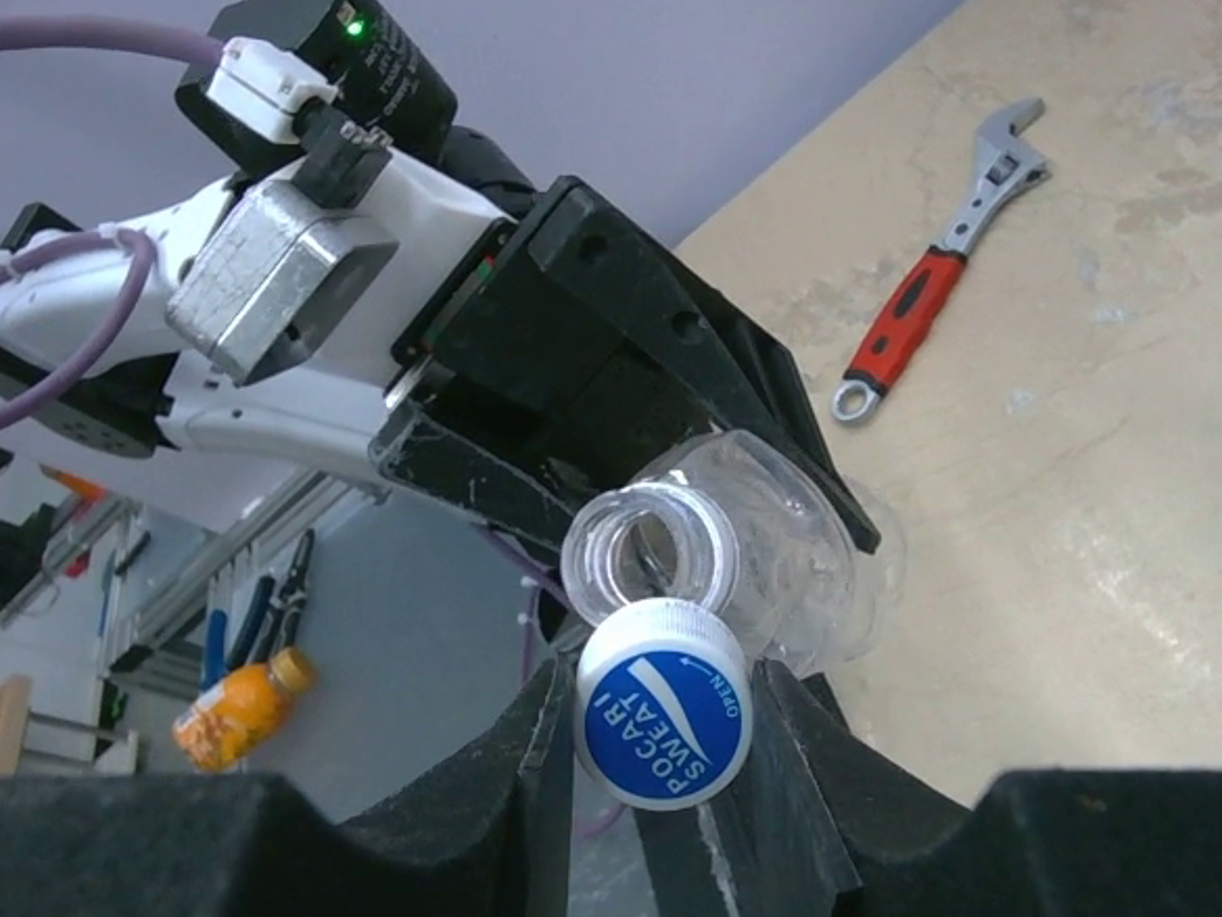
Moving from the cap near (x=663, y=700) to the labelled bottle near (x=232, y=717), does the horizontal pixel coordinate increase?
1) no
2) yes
1)
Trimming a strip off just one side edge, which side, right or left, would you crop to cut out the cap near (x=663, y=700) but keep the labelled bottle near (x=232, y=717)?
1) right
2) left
1)
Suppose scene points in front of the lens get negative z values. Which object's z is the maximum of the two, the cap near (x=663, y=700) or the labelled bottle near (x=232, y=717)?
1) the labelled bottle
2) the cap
2)
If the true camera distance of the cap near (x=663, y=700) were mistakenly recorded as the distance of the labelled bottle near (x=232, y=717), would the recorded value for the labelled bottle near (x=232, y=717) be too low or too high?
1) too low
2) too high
1)
